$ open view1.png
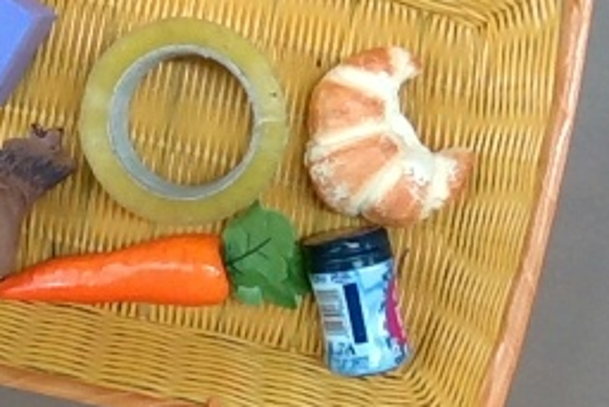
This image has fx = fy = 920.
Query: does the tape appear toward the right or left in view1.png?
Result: left
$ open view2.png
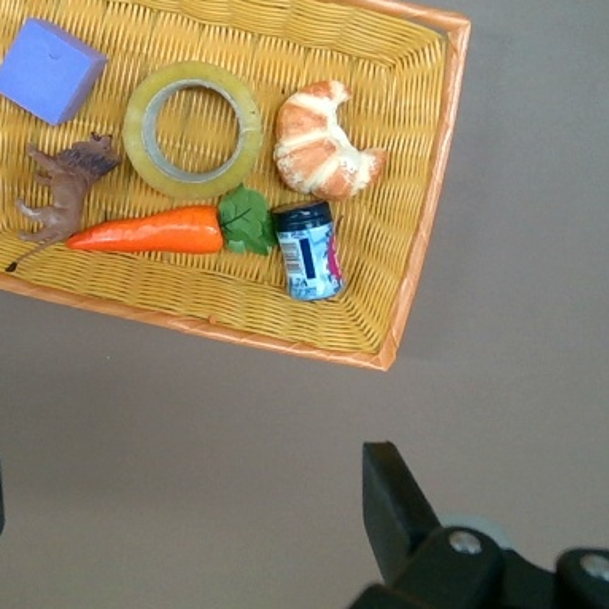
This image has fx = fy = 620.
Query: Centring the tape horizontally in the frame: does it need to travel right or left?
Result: right
